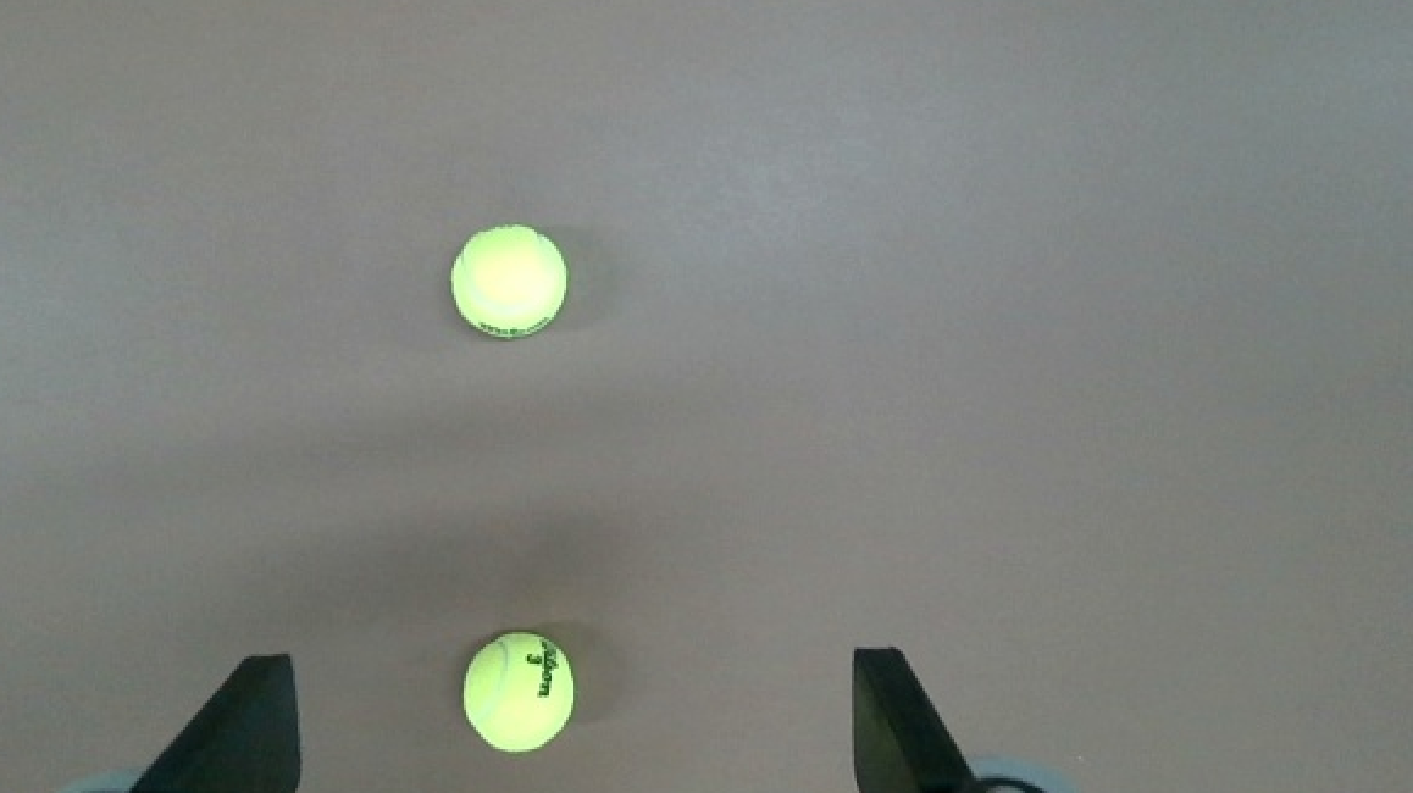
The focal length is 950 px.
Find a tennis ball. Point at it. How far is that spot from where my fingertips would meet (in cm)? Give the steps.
Where the fingertips would meet: pixel (575, 667), depth ~ 16.4 cm
Tennis ball: pixel (521, 674), depth ~ 55.7 cm
Ahead = object depth - fingertip depth = 55.7 - 16.4 = 39.3 cm
Right of the fingertips ~ -5.8 cm
Down from the fingertips ~ 14.8 cm
Total distance = sqrt(ahead**2 + right**2 + down**2) = sqrt(39.3**2 + (-5.8)**2 + 14.8**2) = 42.4 cm
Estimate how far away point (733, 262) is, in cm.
60.0
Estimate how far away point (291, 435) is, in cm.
60.5
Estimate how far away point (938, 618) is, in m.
0.611
